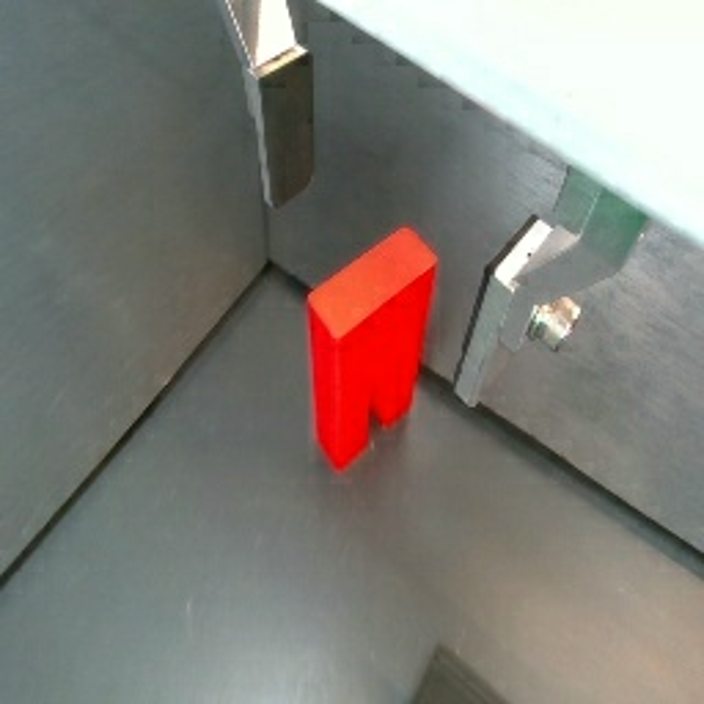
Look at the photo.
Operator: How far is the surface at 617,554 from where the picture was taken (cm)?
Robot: 24.7 centimetres.
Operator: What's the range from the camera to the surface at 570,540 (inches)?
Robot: I'd estimate 9.8 inches.
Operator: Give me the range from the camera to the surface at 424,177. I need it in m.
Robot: 0.290 metres or so.
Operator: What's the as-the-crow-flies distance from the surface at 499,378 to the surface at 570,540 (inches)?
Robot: About 3.2 inches.
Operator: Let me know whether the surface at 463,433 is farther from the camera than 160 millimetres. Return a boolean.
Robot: True
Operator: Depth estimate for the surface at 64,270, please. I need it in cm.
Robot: 25.2 centimetres from the camera.
